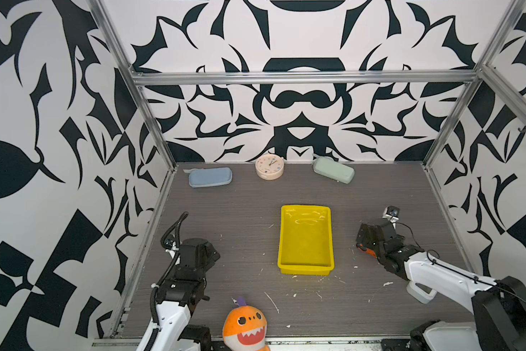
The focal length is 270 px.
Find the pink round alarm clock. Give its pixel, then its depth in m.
(269, 167), 1.186 m
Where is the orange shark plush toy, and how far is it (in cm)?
(244, 328), 72.3 cm
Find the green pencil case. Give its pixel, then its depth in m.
(326, 166), 1.195 m
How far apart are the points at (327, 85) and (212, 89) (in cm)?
42.6
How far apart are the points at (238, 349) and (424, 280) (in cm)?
49.3
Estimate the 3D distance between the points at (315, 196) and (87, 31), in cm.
90.1
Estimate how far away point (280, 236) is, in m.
0.918
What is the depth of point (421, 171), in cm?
122.3
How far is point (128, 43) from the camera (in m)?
0.881
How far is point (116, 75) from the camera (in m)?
0.892
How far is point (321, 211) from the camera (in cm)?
102.8
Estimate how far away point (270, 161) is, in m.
1.203
